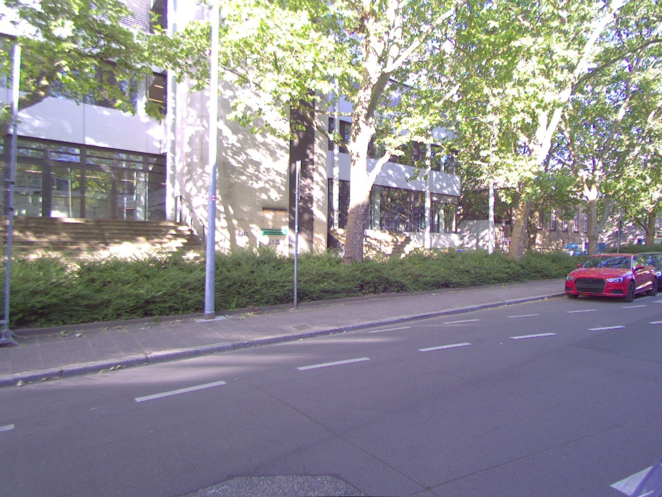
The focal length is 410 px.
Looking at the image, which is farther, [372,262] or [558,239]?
[558,239]

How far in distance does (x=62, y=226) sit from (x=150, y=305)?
8177 millimetres

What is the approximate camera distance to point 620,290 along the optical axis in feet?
37.8

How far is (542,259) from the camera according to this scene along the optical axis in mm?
17040

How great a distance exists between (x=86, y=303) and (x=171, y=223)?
9.38m

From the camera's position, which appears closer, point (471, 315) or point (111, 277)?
point (111, 277)

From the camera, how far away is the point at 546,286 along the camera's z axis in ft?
47.6

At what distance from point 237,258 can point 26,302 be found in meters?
4.32

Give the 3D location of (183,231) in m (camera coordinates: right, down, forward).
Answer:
(-5.62, -0.64, 16.03)

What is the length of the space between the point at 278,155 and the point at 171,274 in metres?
10.7

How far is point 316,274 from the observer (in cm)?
1034

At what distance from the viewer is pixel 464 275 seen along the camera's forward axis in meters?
13.7

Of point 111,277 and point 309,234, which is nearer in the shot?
point 111,277

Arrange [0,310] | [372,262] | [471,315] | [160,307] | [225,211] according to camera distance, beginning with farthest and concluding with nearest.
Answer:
1. [225,211]
2. [372,262]
3. [471,315]
4. [160,307]
5. [0,310]

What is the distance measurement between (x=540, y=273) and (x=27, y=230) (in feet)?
60.0

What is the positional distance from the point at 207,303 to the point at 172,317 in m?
0.65

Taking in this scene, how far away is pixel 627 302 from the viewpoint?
1111cm

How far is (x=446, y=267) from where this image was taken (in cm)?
1412

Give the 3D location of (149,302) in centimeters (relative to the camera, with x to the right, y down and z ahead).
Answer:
(-337, 97, 789)

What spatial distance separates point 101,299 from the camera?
7.45 metres

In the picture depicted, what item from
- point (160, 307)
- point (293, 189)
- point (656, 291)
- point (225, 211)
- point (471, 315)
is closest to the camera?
point (160, 307)

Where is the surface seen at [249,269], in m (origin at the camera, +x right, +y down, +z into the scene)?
(-1.93, 0.48, 9.85)

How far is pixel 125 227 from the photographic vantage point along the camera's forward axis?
1484 cm
